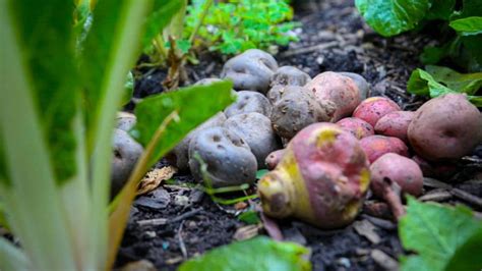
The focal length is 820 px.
Tell me if the twig at (309, 49) is beyond 79cm from the camera.
A) Yes B) No
A
does the potato at (317, 178) sit further than 23cm away from the lens
A) Yes B) No
A
Tell me how far into the scene the spot at (25, 159) sits, measured from the camera.
A) 33cm B) 49cm C) 114cm D) 75cm
B
Tell me how much more distant the wood chip at (155, 178) is than the green leaf at (184, 108).
A) 7cm B) 12cm C) 31cm D) 19cm
B
Estimate the distance from the camera to the spot at (208, 213).
A) 64cm B) 120cm C) 227cm D) 34cm
A
From the potato at (317, 178), how far is the wood chip at (155, 178)?
A) 18cm B) 5cm C) 12cm D) 8cm
A
